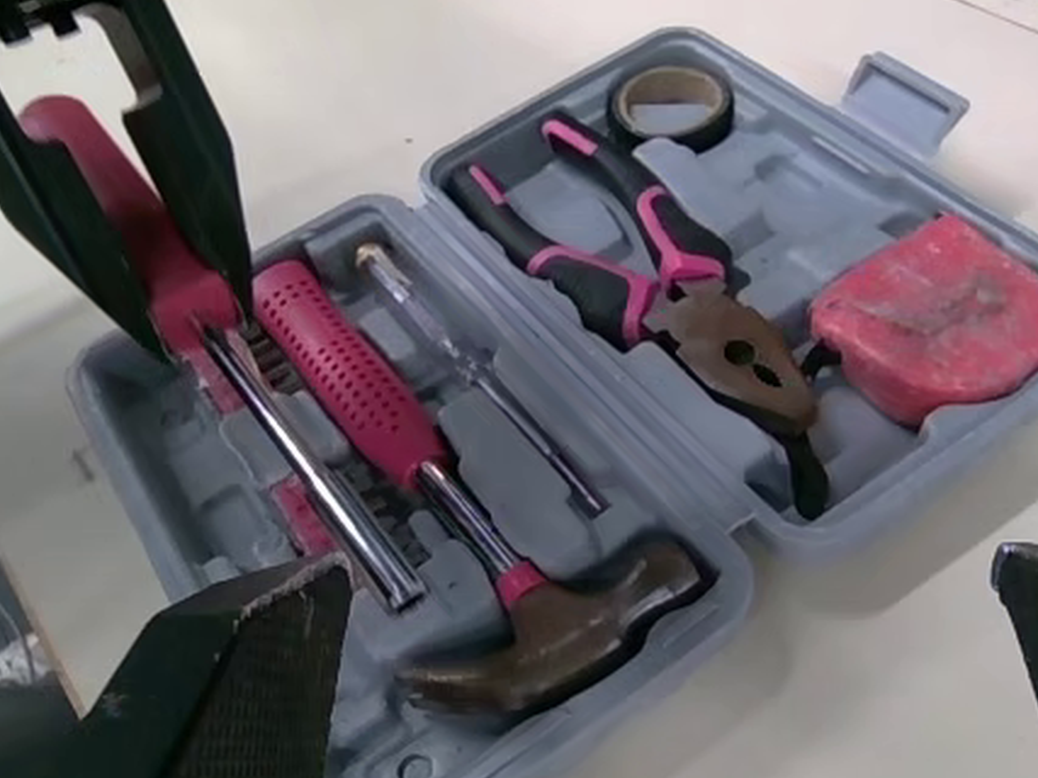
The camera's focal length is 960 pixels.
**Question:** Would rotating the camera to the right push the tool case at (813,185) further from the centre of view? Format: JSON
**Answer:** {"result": "no"}

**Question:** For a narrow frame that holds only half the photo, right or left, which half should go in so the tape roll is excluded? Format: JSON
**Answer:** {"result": "left"}

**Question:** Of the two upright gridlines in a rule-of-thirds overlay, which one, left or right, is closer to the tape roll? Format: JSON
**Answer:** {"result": "right"}

